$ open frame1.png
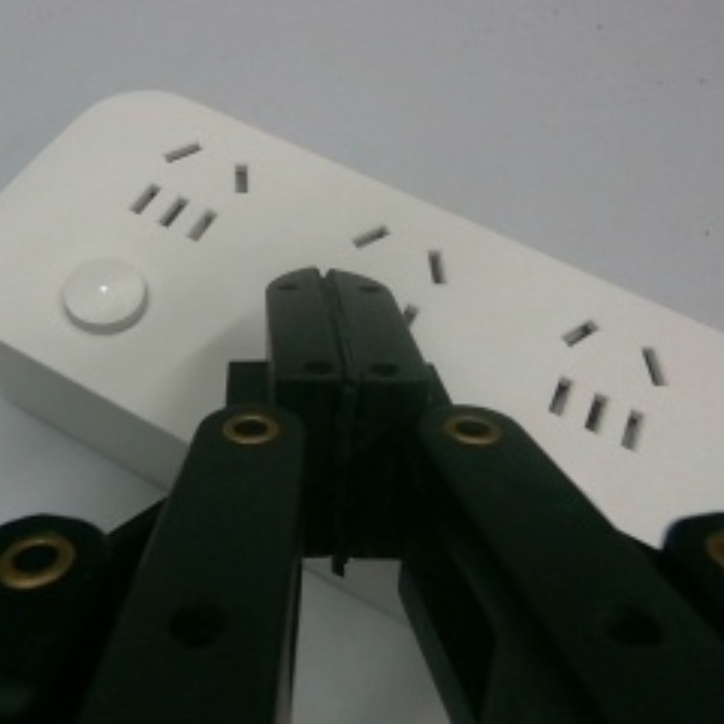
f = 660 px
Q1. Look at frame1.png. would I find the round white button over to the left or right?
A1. left

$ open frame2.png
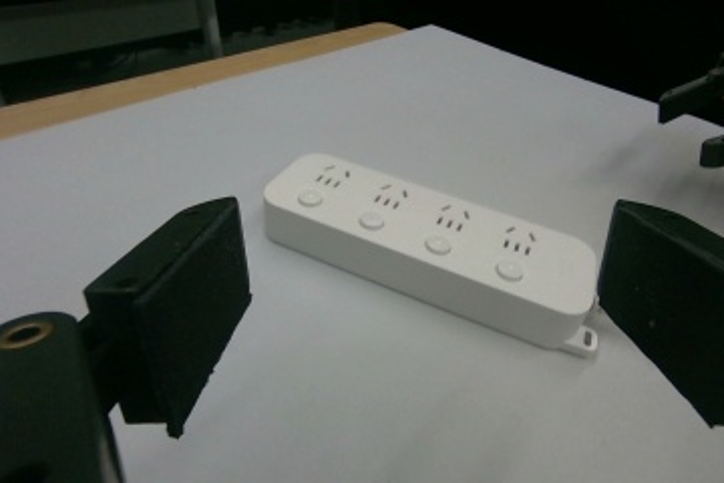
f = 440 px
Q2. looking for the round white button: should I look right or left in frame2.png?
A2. right

